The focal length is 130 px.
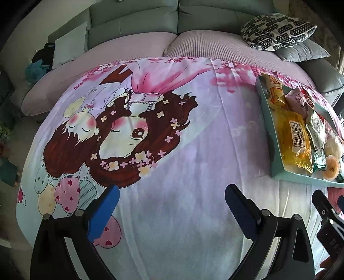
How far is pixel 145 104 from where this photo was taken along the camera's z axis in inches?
8.77

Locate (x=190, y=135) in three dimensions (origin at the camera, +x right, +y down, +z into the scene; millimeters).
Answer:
(26, -17, 181)

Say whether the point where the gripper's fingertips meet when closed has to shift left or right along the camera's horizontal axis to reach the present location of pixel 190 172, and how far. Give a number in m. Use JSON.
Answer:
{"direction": "right", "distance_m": 0.023}

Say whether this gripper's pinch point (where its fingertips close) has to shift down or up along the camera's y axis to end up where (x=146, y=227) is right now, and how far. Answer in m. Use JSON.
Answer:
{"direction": "down", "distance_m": 0.054}

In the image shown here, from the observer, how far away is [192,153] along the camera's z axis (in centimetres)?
16.9

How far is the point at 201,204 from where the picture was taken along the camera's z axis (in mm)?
136

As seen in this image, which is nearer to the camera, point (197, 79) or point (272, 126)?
point (272, 126)

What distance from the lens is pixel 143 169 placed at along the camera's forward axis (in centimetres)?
16.3

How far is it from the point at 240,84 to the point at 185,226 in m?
0.285

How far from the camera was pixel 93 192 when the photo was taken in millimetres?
150

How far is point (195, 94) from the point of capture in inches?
8.82

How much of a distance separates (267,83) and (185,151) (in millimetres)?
218

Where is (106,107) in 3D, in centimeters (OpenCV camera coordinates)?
(-12.5, -7.8, 22.5)

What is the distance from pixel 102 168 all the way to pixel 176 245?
5.51 inches

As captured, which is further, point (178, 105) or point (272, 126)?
point (178, 105)

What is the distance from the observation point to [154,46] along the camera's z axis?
44.5 cm

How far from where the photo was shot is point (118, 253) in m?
0.109

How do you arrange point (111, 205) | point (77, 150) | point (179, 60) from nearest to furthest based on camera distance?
point (111, 205) < point (77, 150) < point (179, 60)

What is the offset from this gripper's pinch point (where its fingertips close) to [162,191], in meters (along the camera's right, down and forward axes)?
(-0.010, 0.016, 0.018)

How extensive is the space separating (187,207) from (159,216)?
0.033 meters

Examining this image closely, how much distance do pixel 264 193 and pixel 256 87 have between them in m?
0.222

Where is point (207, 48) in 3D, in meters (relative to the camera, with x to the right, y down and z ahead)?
(0.130, -0.354, 0.358)

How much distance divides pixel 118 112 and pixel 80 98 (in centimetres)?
13.8

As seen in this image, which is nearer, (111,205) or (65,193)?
(111,205)

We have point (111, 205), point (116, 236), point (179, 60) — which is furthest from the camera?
point (179, 60)

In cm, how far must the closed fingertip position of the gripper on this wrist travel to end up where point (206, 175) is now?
4.9

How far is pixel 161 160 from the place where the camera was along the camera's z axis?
6.60 inches
